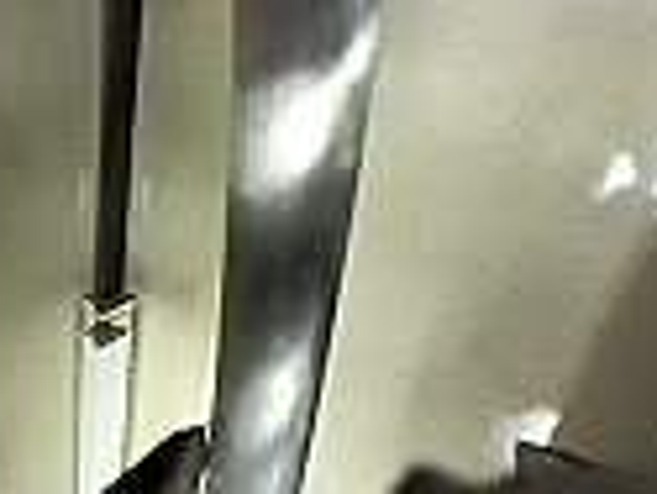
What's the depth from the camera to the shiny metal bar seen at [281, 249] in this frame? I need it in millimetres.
251 millimetres
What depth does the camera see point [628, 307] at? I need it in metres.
0.570 metres
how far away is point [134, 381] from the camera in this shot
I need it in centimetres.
92.6 centimetres
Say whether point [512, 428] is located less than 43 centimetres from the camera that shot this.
Nope
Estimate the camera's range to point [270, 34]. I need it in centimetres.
22.7 centimetres
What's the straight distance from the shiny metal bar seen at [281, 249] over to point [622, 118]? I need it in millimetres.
480 millimetres
